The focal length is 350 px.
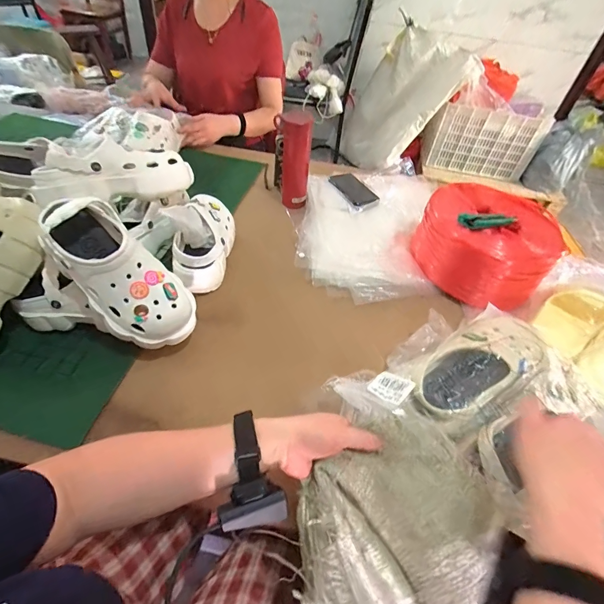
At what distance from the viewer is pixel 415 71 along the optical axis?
1880 mm

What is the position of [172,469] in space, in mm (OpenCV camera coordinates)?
(-126, 163, 340)

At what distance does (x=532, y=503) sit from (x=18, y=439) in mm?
622

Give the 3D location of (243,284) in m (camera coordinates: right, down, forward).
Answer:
(-0.120, -0.037, 0.715)

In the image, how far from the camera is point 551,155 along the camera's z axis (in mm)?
1881

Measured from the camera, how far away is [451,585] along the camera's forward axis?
1.196ft

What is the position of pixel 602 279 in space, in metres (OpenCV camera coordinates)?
(0.627, -0.047, 0.731)

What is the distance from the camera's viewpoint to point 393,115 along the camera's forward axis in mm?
2053

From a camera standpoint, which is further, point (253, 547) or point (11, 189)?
point (11, 189)

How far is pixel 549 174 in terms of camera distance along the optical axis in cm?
191.8

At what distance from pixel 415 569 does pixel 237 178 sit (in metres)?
0.869

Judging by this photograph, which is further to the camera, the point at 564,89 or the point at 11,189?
the point at 564,89

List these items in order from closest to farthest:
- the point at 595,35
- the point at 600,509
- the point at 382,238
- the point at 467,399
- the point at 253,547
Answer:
the point at 600,509, the point at 467,399, the point at 253,547, the point at 382,238, the point at 595,35

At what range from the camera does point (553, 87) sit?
1.963 m

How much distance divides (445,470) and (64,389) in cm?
58.0

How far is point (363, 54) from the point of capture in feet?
6.718

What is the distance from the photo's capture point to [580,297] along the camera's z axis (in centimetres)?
62.8

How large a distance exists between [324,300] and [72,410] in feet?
1.577

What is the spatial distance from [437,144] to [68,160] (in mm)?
1990

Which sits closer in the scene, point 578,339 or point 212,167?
point 578,339

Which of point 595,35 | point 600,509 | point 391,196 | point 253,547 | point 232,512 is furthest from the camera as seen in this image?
point 595,35

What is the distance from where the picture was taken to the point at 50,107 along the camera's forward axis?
1185mm

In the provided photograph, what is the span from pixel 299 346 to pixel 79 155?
0.518 meters
